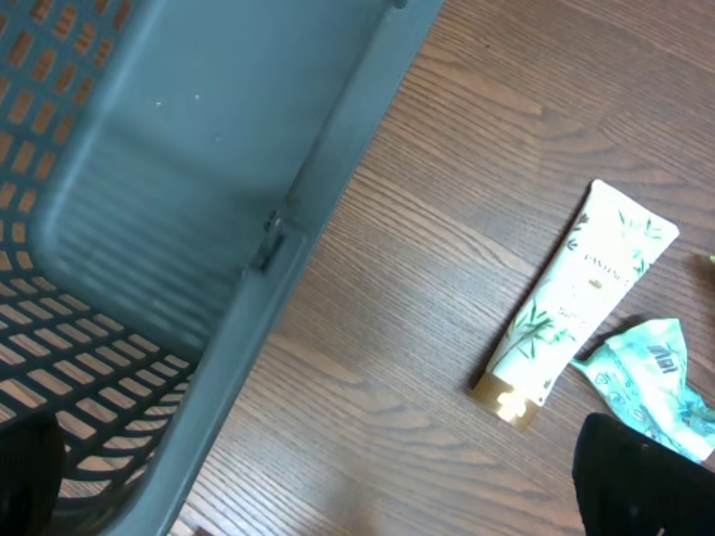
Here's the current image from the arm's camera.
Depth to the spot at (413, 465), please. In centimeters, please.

42.8 cm

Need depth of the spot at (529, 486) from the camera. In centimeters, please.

42.5 cm

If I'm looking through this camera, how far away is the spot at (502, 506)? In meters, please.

0.425 m

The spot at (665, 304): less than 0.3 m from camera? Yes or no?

no

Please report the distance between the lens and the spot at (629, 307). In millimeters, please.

428 mm

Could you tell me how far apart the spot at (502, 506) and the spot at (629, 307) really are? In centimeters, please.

20.1 cm

